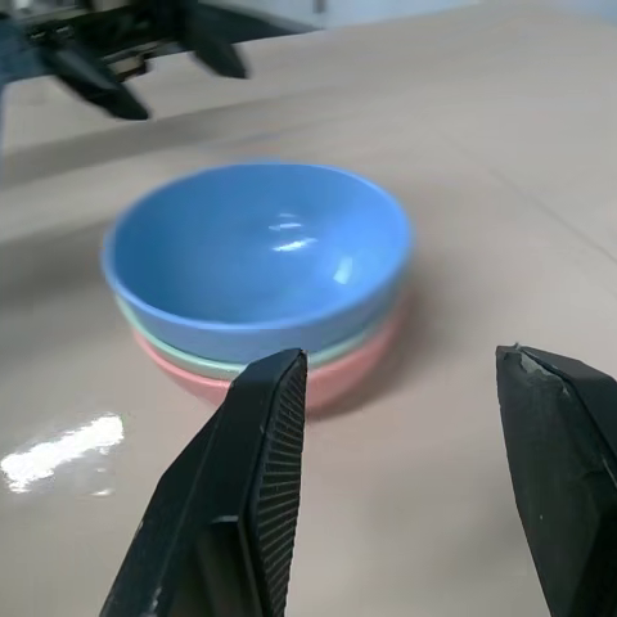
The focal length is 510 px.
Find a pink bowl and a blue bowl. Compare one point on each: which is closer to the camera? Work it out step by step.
Pink bowl: at (338, 378), depth ~ 21.4 cm
Blue bowl: at (243, 262), depth ~ 28.0 cm
Compare the depths: 21.4 < 28.0
Closer: pink bowl
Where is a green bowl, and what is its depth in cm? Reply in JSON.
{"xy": [203, 366], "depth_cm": 19.9}
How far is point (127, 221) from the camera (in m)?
0.234
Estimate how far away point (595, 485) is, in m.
0.062
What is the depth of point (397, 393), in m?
0.259
